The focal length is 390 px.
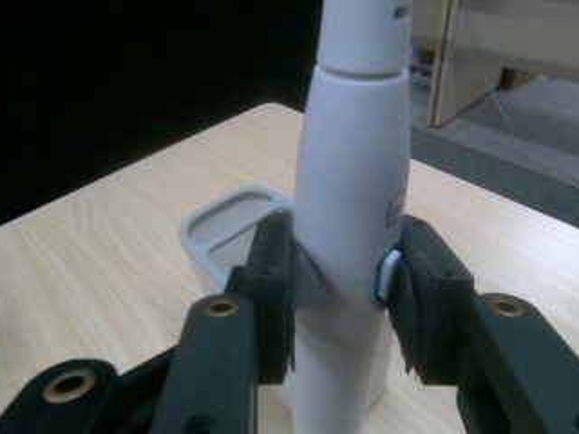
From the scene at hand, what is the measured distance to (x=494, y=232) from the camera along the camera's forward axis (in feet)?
1.295

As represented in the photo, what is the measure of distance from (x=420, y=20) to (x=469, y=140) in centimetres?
58.7

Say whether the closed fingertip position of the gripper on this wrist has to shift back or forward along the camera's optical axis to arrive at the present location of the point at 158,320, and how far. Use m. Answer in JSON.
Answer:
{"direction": "forward", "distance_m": 0.242}

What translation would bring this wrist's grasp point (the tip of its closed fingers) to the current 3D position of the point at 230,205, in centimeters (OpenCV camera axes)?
(-5.6, -1.7, 18.3)

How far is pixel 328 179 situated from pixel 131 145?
3.283 ft

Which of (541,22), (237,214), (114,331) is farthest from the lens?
(541,22)

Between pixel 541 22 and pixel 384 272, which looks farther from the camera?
pixel 541 22

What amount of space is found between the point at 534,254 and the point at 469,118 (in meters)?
1.826

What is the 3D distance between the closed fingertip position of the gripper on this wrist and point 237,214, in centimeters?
18.8

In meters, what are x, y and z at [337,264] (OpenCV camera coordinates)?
(0.011, 0.011, 0.089)

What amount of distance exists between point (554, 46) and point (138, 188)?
1.587 metres

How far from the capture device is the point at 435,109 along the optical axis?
190.0cm

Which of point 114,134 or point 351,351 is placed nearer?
point 351,351

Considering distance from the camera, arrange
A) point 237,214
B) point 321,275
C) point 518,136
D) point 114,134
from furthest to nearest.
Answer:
point 518,136 > point 114,134 > point 237,214 > point 321,275

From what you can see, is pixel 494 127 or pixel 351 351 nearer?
pixel 351 351

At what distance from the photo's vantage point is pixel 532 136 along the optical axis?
179.8 centimetres

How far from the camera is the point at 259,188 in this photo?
297 mm

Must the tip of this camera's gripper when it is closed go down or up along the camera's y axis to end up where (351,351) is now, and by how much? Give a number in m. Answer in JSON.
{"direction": "down", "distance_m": 0.027}

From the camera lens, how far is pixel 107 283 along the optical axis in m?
0.394

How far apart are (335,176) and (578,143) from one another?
2120mm

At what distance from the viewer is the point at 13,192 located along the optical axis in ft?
2.713

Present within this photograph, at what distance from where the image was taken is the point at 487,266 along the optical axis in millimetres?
363

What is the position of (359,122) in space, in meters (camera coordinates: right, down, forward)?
(0.013, -0.018, 0.074)

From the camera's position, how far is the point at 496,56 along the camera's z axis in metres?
1.571

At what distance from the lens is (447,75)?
180.8cm

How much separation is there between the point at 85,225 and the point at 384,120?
18.34 inches

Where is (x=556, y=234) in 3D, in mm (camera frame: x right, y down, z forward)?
(270, 17, 385)
